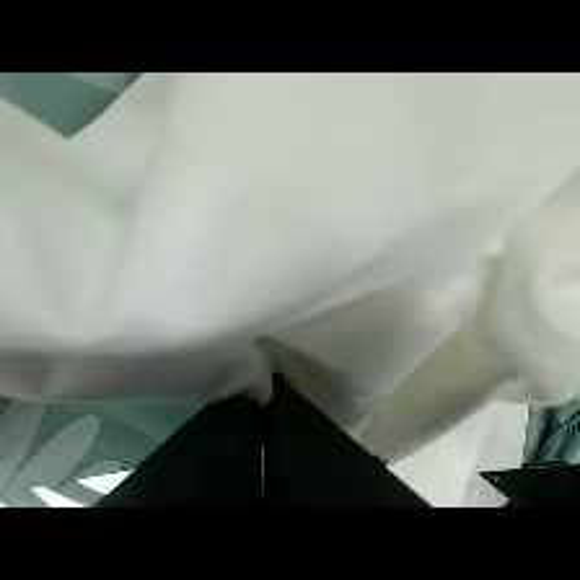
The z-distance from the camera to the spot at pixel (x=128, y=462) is 18.4 cm.
